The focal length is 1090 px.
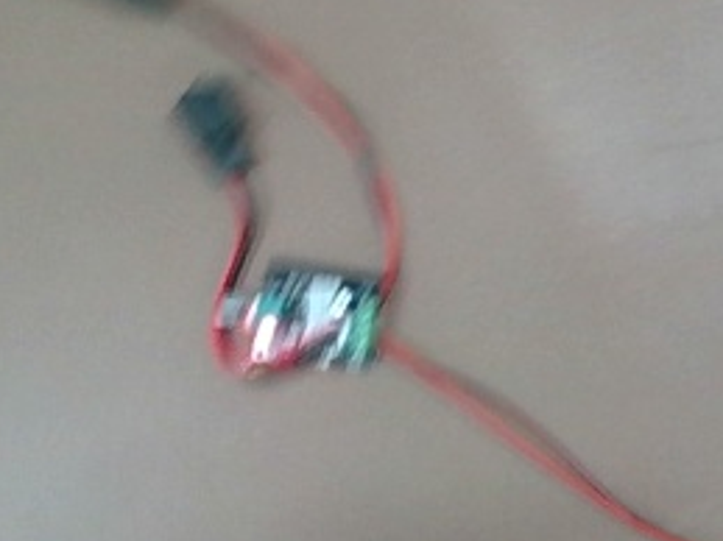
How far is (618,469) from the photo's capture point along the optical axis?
0.408 metres

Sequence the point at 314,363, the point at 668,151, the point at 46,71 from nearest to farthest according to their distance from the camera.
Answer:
the point at 668,151, the point at 314,363, the point at 46,71

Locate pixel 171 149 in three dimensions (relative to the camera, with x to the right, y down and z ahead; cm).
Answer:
(-7.6, -4.8, 45.8)

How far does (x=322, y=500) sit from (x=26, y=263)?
161mm

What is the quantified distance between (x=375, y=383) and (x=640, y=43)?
0.167m

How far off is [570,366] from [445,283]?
5.9 centimetres

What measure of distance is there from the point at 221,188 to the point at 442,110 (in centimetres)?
9.5

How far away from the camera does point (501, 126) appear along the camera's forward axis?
0.425 m

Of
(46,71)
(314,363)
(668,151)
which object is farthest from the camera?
(46,71)

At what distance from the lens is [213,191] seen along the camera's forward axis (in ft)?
1.485

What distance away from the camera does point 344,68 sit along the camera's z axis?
17.35 inches

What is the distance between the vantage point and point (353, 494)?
0.434 meters

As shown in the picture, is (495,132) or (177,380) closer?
(495,132)

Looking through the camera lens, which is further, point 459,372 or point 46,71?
point 46,71

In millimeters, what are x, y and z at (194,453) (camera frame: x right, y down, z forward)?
(-69, 76, 452)

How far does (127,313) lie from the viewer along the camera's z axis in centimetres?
46.1

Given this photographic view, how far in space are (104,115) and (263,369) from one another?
4.89 inches

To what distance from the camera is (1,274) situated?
47.5 centimetres

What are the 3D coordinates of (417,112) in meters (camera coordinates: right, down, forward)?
(0.023, -0.061, 0.433)

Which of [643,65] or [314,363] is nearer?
[643,65]

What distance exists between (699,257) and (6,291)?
28.7cm

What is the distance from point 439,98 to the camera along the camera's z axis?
43.1 cm

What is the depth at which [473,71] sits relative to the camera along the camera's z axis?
428 mm
